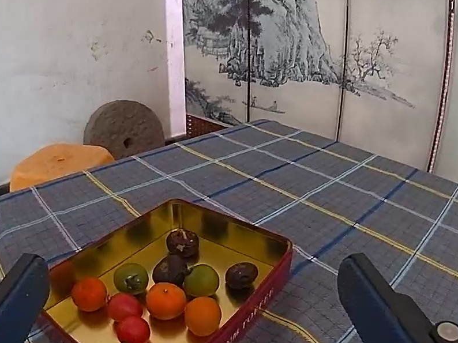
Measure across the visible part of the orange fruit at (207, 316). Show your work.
Real size ≈ 3.3 cm
Opposite edges: (184, 316), (221, 316)
Apparent size = 221 - 184 = 37 px
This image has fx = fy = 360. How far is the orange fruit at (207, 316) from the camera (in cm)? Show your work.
Distance = focal length × real size / apparent size = 360 × 3.3 / 37 = 32.1 cm
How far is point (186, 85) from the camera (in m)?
2.014
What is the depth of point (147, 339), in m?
0.293
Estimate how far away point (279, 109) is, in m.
1.538
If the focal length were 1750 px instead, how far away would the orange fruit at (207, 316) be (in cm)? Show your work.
Distance = focal length × real size / apparent size = 1750 × 3.3 / 37 = 156.1 cm
